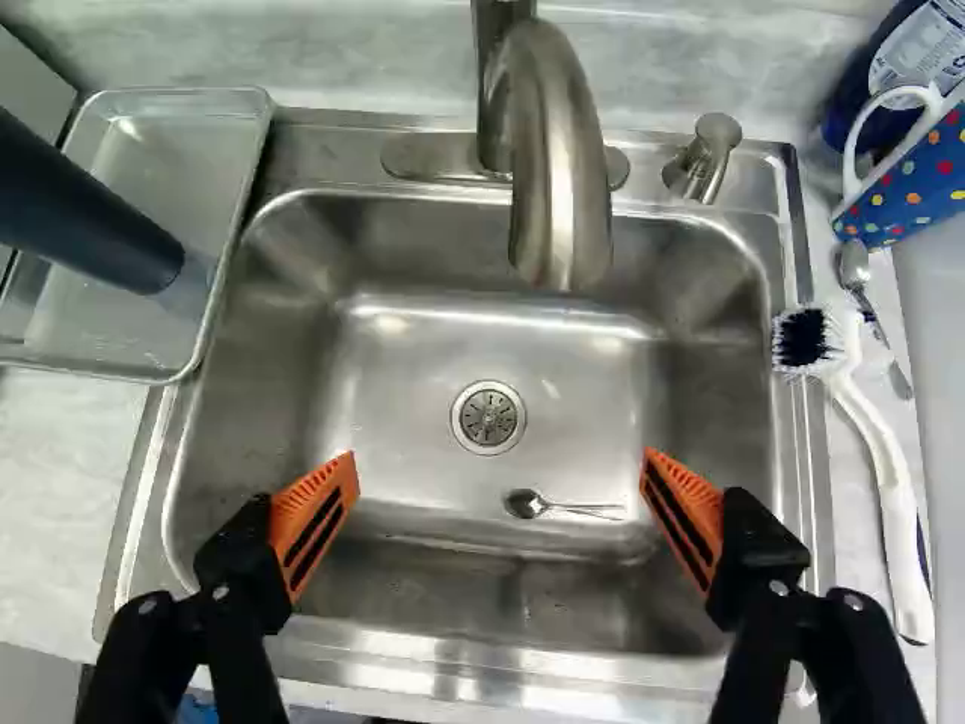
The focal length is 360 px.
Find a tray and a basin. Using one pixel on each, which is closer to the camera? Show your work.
Tray: pixel (175, 150), depth ≈ 39.3 cm
Basin: pixel (380, 323), depth ≈ 55.3 cm
Comparison: 39.3 < 55.3
Answer: tray
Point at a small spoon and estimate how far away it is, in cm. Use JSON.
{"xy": [520, 501], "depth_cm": 51.1}
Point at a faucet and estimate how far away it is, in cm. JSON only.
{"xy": [537, 124], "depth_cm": 15.8}
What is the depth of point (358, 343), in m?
0.549
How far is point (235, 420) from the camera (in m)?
0.372
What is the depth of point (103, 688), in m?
0.079
